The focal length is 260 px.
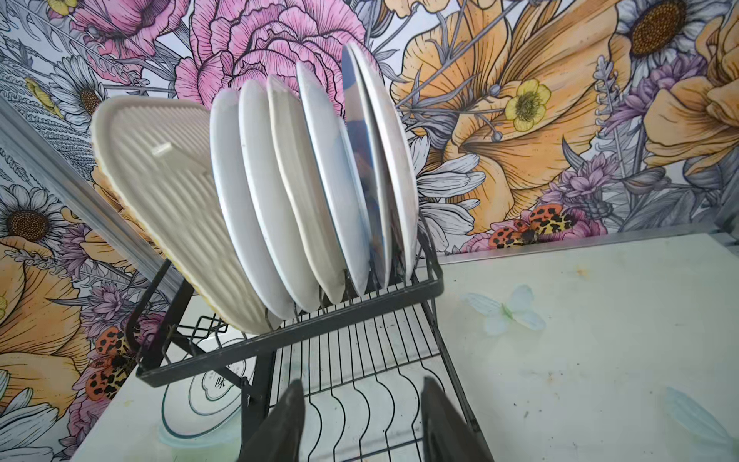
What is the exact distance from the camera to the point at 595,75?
349 mm

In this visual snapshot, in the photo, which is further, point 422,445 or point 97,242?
point 97,242

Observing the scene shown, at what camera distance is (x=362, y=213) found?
178mm

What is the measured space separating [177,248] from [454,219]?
0.462m

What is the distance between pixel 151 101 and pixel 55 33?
40.2 centimetres

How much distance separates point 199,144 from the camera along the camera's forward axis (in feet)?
0.682

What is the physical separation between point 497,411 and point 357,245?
313 millimetres

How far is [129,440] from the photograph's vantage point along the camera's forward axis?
1.478 ft

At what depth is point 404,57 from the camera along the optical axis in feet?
1.183

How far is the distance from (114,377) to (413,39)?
853mm

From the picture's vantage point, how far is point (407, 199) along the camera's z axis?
0.163 meters

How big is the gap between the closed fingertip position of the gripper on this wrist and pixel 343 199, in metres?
0.103

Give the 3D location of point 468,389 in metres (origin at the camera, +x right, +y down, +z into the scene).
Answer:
(0.150, 0.189, 0.363)

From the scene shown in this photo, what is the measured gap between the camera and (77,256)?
1.795ft

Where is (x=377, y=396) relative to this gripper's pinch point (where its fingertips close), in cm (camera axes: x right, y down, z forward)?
(2.4, 15.4, 28.1)

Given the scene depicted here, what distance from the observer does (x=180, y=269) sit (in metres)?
0.171

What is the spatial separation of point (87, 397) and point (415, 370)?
0.671m

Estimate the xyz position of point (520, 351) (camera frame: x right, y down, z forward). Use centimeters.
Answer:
(23.2, 14.5, 37.8)

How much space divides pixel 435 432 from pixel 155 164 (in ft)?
0.681

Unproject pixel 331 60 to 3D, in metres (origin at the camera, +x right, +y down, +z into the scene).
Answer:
(-0.044, -0.249, 0.372)

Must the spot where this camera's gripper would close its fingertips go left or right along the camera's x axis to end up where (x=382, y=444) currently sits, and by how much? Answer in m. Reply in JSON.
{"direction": "right", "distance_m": 0.027}

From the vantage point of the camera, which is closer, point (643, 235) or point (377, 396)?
point (377, 396)

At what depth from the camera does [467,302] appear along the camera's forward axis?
456 millimetres

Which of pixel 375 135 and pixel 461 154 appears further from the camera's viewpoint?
pixel 461 154

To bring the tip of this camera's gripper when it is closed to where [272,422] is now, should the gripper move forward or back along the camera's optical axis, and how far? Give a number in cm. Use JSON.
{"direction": "back", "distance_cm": 2.2}

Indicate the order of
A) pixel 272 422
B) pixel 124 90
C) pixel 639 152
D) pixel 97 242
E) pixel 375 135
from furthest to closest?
pixel 97 242, pixel 124 90, pixel 639 152, pixel 375 135, pixel 272 422

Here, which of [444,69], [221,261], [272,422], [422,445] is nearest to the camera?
[272,422]
